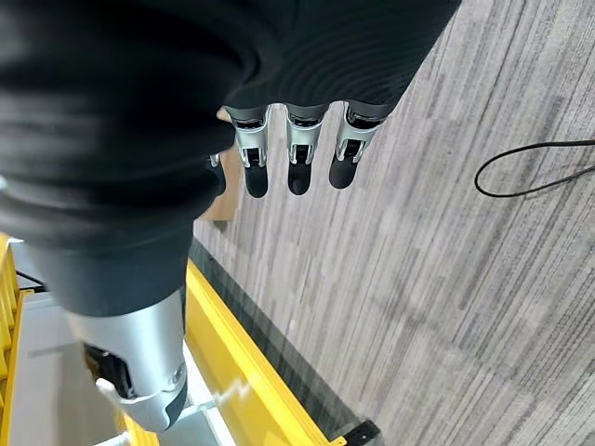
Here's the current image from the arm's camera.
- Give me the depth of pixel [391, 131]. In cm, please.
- That's 61.1 cm.
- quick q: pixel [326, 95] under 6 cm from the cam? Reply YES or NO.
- NO
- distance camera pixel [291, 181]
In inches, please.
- 7.3 in.
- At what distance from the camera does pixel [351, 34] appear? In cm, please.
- Its depth is about 6.6 cm.
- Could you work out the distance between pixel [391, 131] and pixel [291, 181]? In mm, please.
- About 515 mm apart.
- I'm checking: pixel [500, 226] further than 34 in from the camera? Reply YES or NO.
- NO
